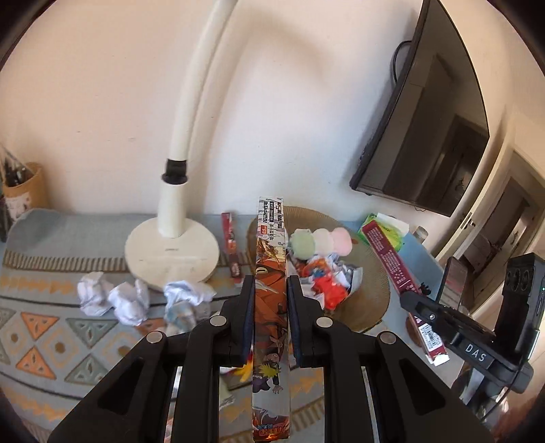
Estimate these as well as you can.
Q: How far is the orange box at (271, 307) from me, looking through this camera? [cm] Leave out the unit.
A: 9.2
Q: Where along the depth axis is the spot at pixel (142, 118), counting from the camera? [cm] Leave out the unit.
A: 24.3
Q: If I'm looking through this camera, how far away is the spot at pixel (253, 289)? [cm] Leave out the unit.
A: 9.4
Q: What distance separates the spot at pixel (249, 330) from the camera? [cm] Leave out the unit.
A: 7.2
Q: what's the gap in depth from the spot at pixel (295, 96) to the spot at pixel (326, 129)
[cm] Leave out the unit.
A: 6.8
Q: Which is nearer to us in this shot, the spot at pixel (344, 257) or the spot at pixel (161, 98)?
A: spot at pixel (161, 98)
